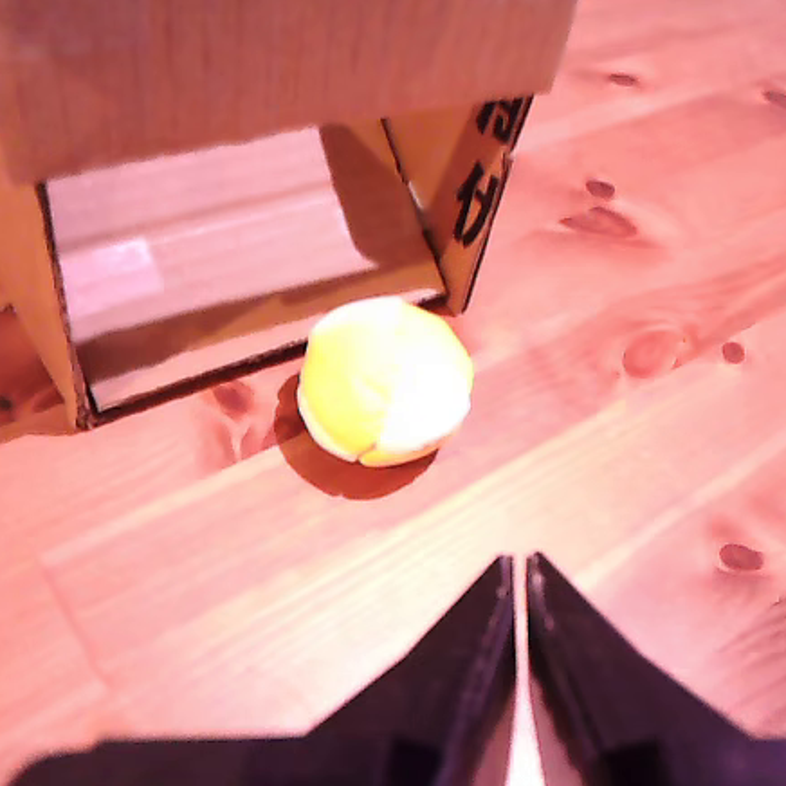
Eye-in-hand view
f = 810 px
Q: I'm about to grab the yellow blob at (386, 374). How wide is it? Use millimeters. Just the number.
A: 55
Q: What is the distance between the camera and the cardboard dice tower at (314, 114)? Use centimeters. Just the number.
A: 20.9
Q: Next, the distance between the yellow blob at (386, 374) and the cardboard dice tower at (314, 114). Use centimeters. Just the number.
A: 7.8
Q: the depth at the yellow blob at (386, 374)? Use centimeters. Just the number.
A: 24.9
